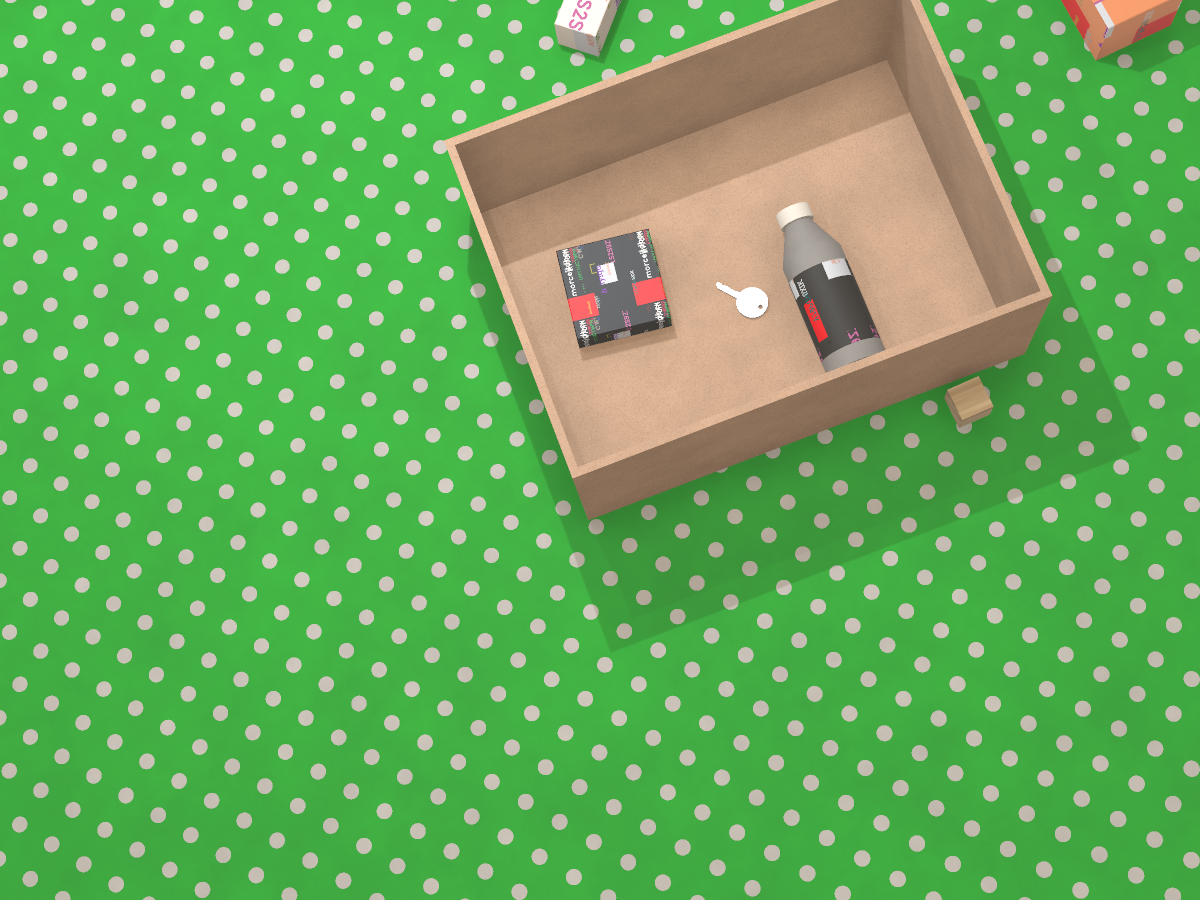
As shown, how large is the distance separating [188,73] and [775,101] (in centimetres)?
53.3

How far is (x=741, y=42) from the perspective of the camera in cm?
172.6

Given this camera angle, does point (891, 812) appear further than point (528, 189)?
No

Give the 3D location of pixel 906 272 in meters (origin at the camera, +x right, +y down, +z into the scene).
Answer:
(0.266, -0.154, 1.835)

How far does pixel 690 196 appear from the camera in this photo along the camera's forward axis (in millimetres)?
1864

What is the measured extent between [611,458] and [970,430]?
346 mm

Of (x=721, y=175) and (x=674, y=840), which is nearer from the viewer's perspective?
(x=674, y=840)

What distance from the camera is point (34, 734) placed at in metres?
1.80

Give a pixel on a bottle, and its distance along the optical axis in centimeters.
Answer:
(826, 291), 178.1 centimeters

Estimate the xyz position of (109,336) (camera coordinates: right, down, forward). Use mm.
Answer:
(-434, -100, 1874)

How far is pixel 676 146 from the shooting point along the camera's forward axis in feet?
6.15

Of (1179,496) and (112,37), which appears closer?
(1179,496)

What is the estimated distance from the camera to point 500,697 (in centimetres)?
178.0

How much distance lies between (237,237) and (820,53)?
0.54m

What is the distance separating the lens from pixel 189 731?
70.50 inches

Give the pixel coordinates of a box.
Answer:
(614, 288)

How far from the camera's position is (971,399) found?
1780 millimetres

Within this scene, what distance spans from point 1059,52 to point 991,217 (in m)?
0.24

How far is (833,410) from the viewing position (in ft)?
5.75
